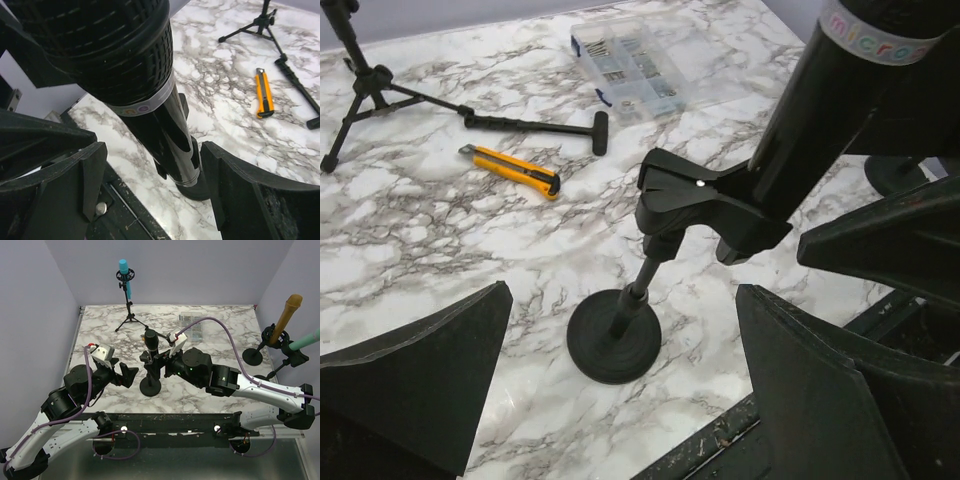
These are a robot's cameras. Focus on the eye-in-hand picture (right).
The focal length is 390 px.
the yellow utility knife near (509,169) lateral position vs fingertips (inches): left 6.7
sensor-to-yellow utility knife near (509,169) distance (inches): 20.5
